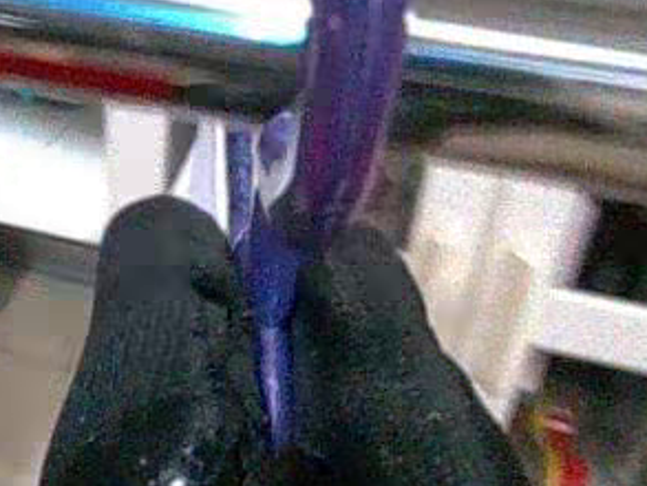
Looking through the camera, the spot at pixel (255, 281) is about 77 mm away.
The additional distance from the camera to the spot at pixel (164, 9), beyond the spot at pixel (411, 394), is 26 mm.
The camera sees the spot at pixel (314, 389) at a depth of 69 mm.
